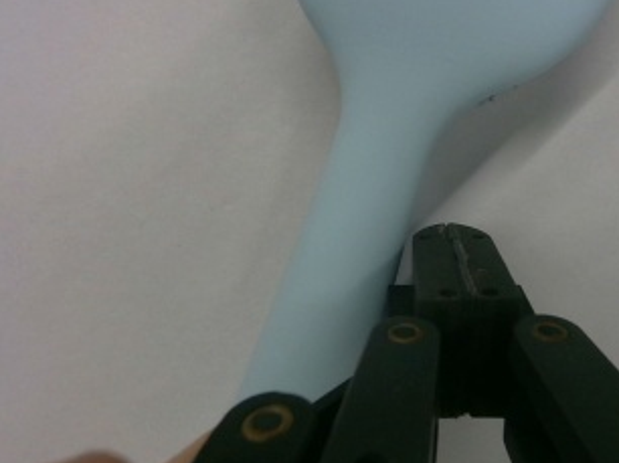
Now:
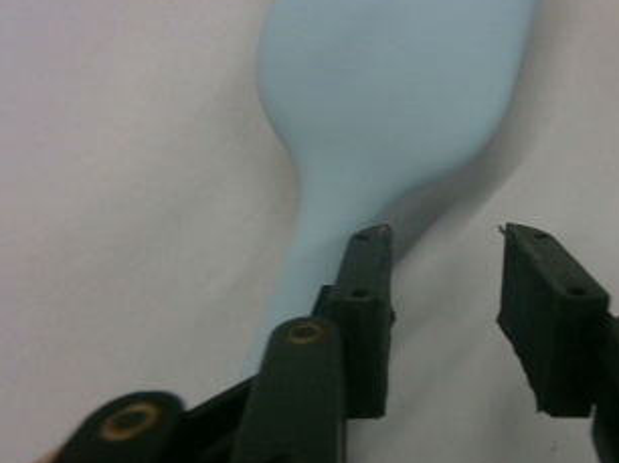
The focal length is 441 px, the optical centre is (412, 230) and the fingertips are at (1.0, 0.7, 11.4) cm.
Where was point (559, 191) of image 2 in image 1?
out of view
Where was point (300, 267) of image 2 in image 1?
[339, 201]
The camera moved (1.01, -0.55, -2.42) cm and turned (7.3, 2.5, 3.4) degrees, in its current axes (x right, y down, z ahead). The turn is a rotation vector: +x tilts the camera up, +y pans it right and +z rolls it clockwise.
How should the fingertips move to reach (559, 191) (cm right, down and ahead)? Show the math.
In image 1: out of view, so can't triangulate
Depth ≈ 15.2 cm
Right of the camera = (x - centre x) * depth / focal length = (559 - 412) * 15.2 / 441 = 5.1 cm
Down from the camera = (y - centre y) * depth / focal length = (191 - 230) * 15.2 / 441 = -1.3 cm
From the fingertips = (right, down, depth) - fingertips = (5.1, -1.3, 15.2) - (1.0, 0.7, 11.4) = (4.1, -2.0, 3.8) cm
Between the fingers? no
